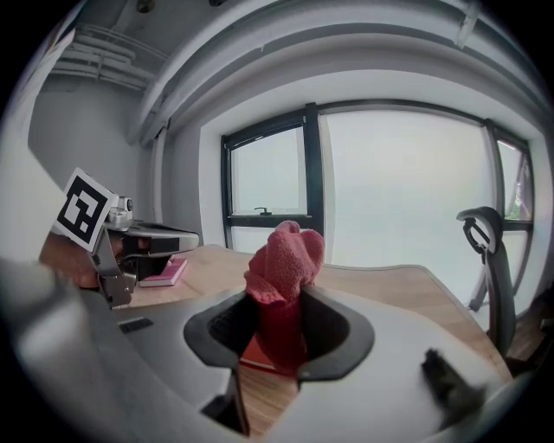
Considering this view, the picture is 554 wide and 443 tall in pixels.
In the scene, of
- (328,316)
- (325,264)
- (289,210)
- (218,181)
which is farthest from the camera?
(218,181)

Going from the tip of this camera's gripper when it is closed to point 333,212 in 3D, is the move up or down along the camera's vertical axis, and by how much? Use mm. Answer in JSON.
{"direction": "up", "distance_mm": 123}

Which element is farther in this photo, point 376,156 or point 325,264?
point 376,156

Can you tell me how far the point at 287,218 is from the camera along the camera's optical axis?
1.012 meters

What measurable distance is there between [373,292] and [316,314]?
426mm

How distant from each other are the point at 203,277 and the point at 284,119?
120.8 centimetres

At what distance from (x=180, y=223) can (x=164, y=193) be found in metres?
0.454

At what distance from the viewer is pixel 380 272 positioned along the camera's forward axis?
436 millimetres

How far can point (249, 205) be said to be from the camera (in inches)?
48.98

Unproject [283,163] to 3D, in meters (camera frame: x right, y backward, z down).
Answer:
(0.039, -1.032, -0.483)

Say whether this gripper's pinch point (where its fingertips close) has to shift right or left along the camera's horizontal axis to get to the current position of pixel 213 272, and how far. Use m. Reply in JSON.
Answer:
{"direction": "left", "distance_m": 0.287}

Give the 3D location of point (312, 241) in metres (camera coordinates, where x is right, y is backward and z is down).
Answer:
(0.026, -0.097, 0.015)

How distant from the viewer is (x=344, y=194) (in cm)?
86.3

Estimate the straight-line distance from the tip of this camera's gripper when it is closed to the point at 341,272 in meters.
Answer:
0.497

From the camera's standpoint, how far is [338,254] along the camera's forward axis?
3.058ft

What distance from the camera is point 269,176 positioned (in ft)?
3.641

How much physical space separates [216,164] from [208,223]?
1.932 feet

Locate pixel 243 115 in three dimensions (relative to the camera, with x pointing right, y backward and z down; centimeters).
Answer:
(-29.3, -88.9, -88.7)

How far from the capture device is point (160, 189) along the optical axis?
3.753 feet

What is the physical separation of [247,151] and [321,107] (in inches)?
30.05

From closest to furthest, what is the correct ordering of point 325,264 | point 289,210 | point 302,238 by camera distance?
point 302,238
point 325,264
point 289,210

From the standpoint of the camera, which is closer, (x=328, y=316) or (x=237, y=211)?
(x=328, y=316)

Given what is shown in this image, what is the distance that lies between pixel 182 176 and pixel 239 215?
0.770 meters

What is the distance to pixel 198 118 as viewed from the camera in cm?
96.8

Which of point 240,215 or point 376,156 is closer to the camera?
point 376,156

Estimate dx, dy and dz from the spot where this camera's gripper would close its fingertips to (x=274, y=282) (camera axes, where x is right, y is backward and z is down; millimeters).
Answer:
(4, 28, -14)

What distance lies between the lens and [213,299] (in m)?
0.066
